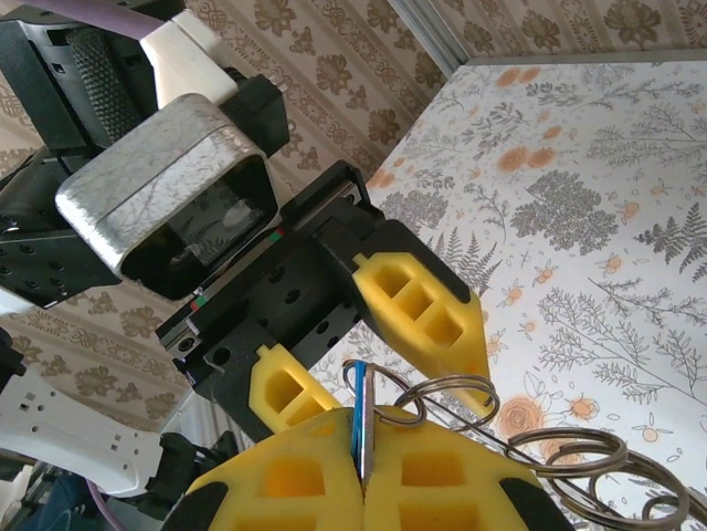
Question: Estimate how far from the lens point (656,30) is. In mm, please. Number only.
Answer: 487

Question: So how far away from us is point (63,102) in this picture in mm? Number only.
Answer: 167

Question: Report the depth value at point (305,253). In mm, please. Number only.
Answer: 156

